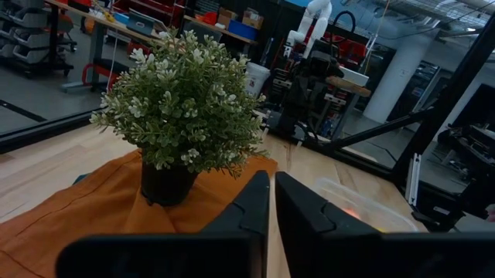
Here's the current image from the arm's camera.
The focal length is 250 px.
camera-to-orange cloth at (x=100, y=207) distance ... 297 mm
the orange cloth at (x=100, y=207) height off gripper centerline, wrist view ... down by 120 mm
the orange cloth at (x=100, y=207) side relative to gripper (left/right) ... left
